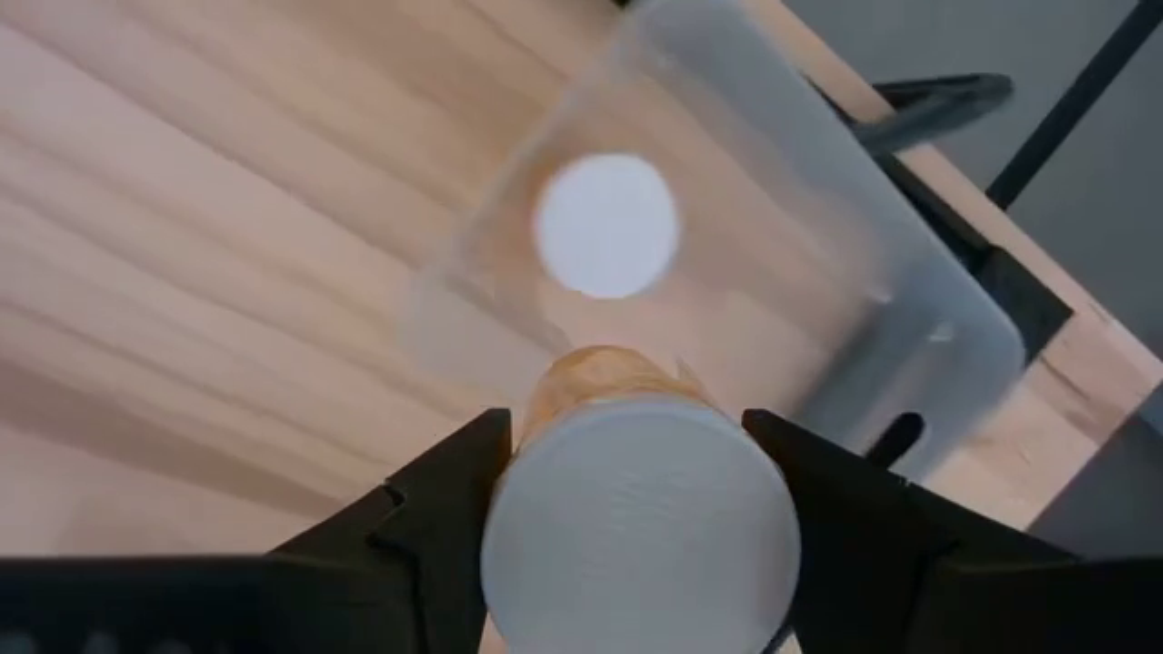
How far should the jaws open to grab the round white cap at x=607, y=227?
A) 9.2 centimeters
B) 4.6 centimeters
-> B) 4.6 centimeters
